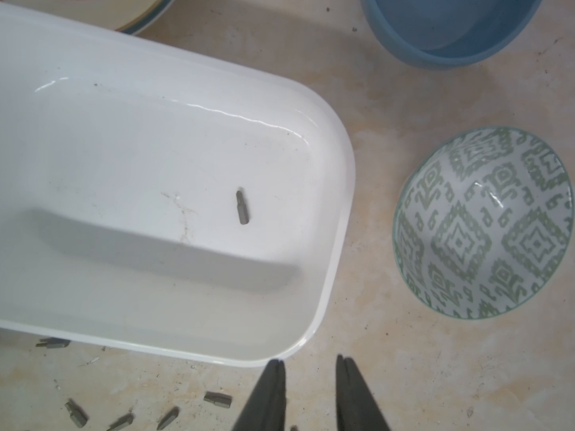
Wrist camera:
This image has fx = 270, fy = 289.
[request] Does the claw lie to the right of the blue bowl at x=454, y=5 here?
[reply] nope
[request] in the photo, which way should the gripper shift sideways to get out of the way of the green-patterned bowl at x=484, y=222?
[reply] left
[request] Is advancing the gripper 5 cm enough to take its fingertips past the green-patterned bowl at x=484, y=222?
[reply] nope
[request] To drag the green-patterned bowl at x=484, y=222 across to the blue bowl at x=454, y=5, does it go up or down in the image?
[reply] up
